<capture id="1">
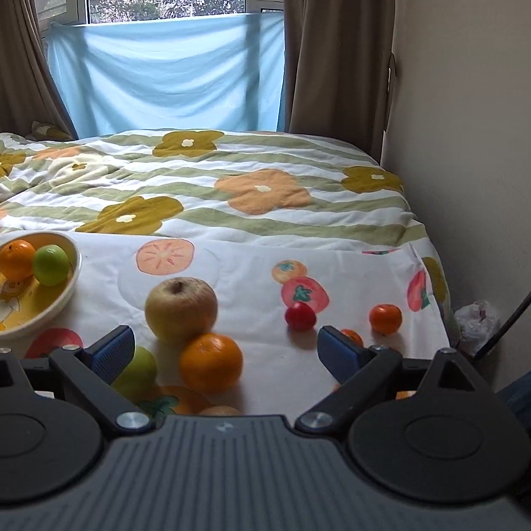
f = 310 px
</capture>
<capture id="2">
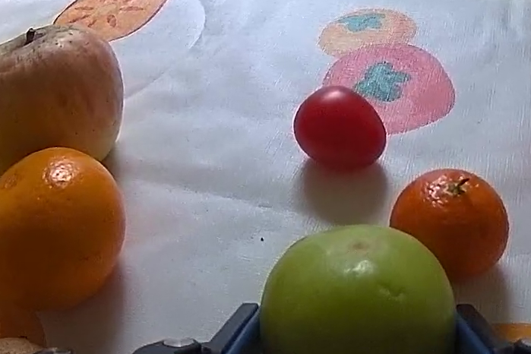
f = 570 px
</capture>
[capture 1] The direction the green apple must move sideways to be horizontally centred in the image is right.
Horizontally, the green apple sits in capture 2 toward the right.
